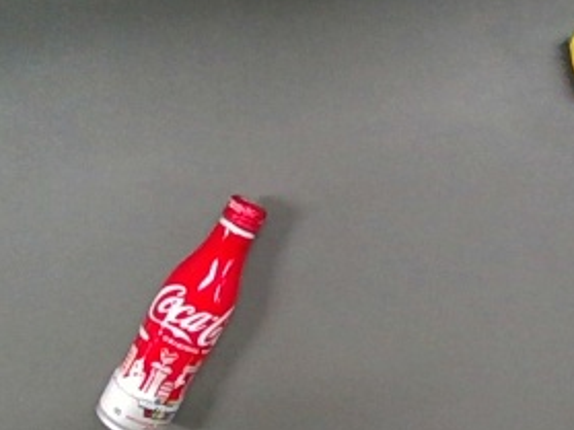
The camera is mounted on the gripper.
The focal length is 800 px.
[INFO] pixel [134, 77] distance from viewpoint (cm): 59.9
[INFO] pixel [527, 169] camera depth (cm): 56.0
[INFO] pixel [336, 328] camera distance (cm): 59.1
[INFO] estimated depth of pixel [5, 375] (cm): 63.4
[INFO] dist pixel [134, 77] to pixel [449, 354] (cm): 30.6
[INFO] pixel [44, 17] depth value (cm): 60.7
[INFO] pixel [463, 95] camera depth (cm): 56.4
